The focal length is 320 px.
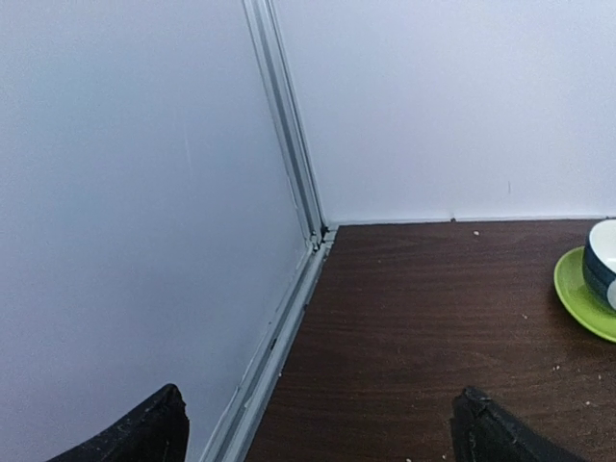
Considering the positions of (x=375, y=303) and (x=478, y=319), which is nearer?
(x=478, y=319)

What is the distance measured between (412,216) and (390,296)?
0.193m

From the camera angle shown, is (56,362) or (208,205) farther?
(208,205)

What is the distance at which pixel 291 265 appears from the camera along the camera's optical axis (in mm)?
462

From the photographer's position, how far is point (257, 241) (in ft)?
1.233

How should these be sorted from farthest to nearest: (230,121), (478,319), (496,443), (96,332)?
(230,121) → (478,319) → (96,332) → (496,443)

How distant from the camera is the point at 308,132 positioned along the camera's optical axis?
464 mm

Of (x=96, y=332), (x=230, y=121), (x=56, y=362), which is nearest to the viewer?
(x=56, y=362)

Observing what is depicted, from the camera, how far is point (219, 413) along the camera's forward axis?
10.73 inches

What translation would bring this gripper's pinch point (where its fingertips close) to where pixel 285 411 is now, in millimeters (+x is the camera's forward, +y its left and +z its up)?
(154, 27, -91)

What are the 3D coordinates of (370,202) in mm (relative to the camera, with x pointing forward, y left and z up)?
(501, -84, 60)

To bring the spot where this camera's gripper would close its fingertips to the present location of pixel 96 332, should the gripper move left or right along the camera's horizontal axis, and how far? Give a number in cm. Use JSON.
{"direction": "left", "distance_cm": 13.8}

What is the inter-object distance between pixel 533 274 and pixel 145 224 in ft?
1.274

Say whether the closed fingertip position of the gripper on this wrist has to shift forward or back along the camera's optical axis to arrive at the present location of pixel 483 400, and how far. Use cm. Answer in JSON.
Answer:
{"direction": "back", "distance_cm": 1.7}

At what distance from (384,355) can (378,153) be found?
0.958 feet

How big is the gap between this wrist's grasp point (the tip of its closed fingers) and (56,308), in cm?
15.6

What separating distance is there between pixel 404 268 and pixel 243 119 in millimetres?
260

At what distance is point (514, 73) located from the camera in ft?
1.096

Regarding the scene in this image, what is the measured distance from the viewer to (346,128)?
1.466ft

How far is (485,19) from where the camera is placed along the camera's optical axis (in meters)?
0.309

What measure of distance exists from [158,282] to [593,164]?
0.567m

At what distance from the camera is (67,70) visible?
14.1 cm

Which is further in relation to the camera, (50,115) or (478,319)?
(478,319)

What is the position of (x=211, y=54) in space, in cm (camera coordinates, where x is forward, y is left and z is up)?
(28.9, 11.0, 19.5)

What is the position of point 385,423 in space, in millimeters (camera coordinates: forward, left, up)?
(221, -54, -142)

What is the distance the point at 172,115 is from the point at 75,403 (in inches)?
8.99

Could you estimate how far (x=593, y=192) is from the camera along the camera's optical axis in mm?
372
